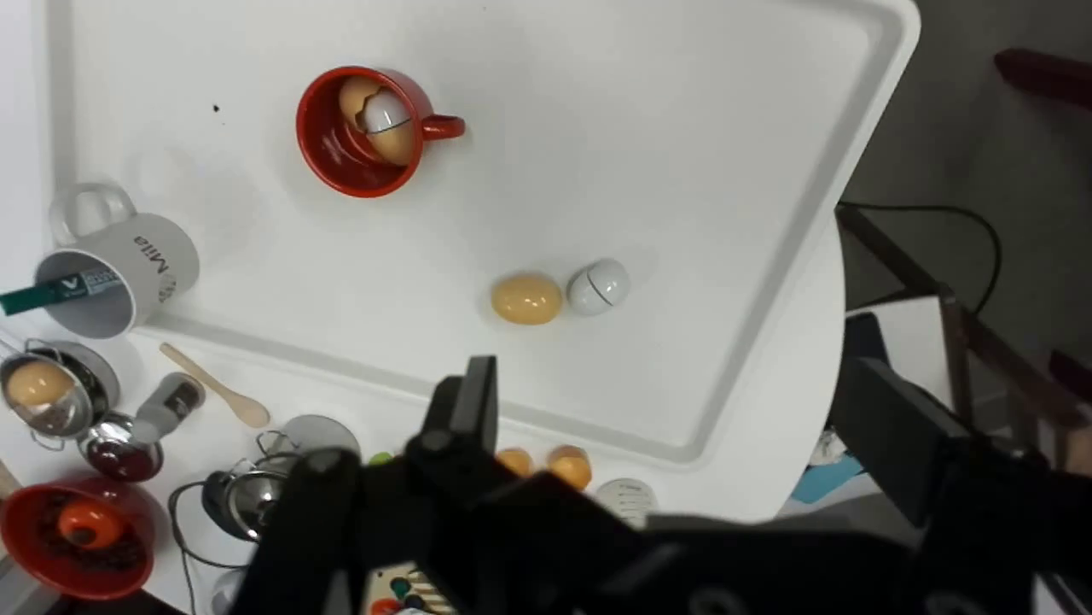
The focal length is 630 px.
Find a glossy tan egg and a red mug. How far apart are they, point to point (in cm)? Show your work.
Glossy tan egg: at (358, 88), depth: about 47.4 cm
Red mug: at (343, 159), depth: about 48.8 cm
Difference in the image plane: about 5.3 cm
Depth difference = 48.8 - 47.4 = 1.4 cm
Straight-line distance = sqrt(difference in the image plane^2 + depth difference^2) = sqrt(5.3^2 + 1.4^2) = 5.5 cm
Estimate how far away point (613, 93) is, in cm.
50.8
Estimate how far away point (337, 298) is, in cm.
59.6
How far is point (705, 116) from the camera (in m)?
0.512
